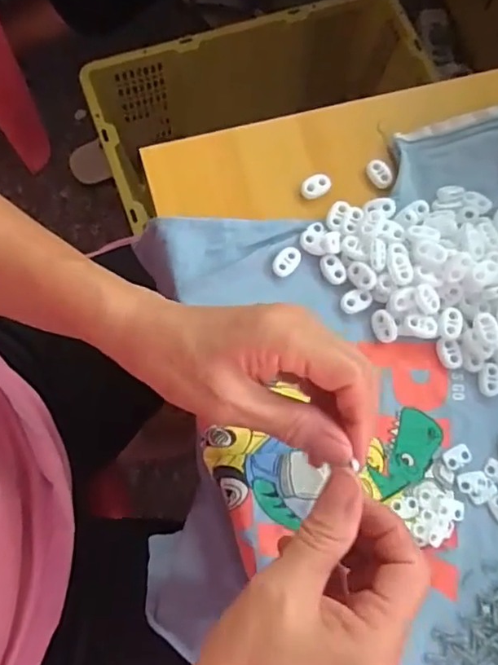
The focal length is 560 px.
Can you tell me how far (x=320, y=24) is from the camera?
0.796 metres

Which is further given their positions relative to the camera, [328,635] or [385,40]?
[385,40]

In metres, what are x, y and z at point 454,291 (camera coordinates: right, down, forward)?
(0.139, -0.028, 0.377)

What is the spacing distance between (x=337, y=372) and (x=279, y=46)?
2.298 feet

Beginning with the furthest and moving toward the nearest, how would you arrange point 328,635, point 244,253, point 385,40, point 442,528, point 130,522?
1. point 385,40
2. point 130,522
3. point 244,253
4. point 442,528
5. point 328,635

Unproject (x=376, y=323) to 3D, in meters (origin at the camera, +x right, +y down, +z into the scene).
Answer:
(0.087, -0.006, 0.377)

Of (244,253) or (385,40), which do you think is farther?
(385,40)

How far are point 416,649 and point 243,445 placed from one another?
0.159 meters

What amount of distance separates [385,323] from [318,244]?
7.2cm

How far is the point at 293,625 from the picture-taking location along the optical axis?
22.9 centimetres

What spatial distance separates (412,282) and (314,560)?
0.203 meters

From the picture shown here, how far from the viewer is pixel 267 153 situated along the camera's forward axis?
0.412 metres

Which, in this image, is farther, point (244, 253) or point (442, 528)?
point (244, 253)

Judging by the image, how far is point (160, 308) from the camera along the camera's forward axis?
0.289m

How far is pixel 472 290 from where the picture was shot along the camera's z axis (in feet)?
1.229

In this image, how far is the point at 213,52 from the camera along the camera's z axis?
31.32 inches

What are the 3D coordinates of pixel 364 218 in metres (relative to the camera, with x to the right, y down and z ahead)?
(0.080, -0.079, 0.385)

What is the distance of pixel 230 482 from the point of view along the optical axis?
0.354 meters

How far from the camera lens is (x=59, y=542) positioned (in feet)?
1.307

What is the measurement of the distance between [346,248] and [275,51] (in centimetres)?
55.0

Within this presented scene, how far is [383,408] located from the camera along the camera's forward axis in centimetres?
36.8

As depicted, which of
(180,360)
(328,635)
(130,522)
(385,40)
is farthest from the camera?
(385,40)

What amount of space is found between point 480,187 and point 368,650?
0.321m
